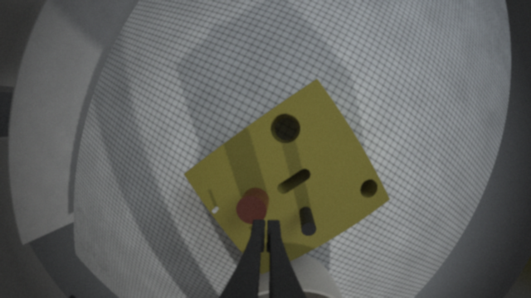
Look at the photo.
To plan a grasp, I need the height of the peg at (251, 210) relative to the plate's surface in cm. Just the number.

2.6

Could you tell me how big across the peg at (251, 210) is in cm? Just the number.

2.7

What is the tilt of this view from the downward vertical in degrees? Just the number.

8

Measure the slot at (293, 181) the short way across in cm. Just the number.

1.2

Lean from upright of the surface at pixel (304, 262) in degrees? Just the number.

11

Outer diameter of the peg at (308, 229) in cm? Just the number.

1.2

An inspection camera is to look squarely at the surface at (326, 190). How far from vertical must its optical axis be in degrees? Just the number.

0

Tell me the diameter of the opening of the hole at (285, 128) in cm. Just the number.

2.7

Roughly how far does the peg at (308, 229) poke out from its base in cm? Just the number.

3.6

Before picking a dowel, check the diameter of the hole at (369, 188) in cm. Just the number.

2.0

